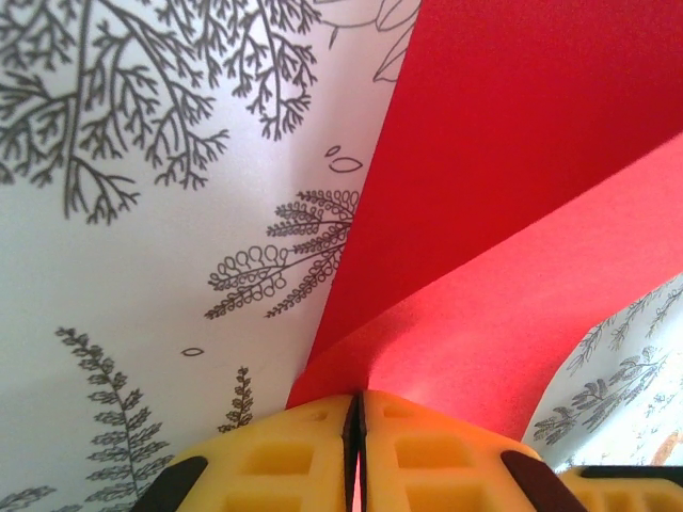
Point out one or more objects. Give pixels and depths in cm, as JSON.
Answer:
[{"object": "red sheet", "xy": [512, 160], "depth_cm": 7.0}]

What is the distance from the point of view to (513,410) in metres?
0.134

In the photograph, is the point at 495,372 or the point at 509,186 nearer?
the point at 509,186

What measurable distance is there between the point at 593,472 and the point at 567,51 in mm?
142

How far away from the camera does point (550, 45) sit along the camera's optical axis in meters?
0.066

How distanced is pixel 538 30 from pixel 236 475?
0.271 feet

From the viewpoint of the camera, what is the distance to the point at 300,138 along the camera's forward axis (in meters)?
0.064

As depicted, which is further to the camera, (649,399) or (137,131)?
(649,399)

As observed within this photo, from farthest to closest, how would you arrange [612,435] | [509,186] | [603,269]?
[612,435]
[603,269]
[509,186]

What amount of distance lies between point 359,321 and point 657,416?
24.6 centimetres

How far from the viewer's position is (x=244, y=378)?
7.5 cm

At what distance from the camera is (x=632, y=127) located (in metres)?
0.065

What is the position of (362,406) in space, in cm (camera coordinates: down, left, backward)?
(3.0, -0.3, -8.2)

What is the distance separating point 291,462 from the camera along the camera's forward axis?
71 mm

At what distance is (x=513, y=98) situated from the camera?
68 millimetres

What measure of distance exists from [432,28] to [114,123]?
0.165ft

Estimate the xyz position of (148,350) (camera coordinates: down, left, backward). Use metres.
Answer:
(0.014, 0.030, -0.063)

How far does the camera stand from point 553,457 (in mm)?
170
